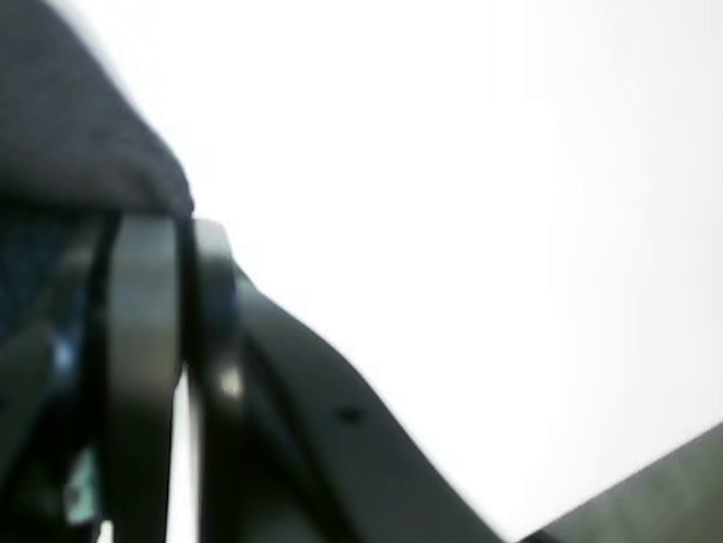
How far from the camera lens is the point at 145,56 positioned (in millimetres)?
214

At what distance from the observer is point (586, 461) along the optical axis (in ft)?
0.859

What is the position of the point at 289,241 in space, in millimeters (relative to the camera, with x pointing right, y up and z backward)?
(-21, 8, -229)

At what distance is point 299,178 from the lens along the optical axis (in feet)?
0.754

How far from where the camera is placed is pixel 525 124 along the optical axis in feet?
0.834

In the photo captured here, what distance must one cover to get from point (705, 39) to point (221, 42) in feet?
0.469

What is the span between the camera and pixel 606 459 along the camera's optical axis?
0.868ft

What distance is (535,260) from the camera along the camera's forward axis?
0.256 meters

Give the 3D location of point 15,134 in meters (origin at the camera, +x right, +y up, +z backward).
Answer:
(-0.079, 0.032, -0.180)

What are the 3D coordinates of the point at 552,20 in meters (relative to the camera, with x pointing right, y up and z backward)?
(0.050, 0.069, -0.257)

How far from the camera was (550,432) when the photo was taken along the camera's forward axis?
0.258 metres

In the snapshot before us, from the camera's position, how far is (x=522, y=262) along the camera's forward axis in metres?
0.254

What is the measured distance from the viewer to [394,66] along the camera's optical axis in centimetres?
24.0
